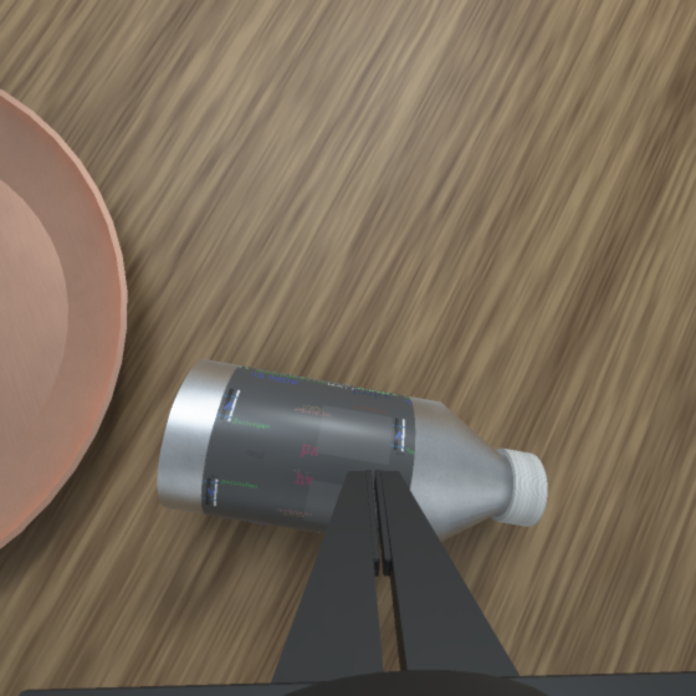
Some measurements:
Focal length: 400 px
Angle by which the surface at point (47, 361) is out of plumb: 90 deg
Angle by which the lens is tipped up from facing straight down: 7 deg
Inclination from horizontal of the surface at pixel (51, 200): 21 deg
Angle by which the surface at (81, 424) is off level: 29 deg
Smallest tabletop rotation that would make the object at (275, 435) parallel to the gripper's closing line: 11 deg
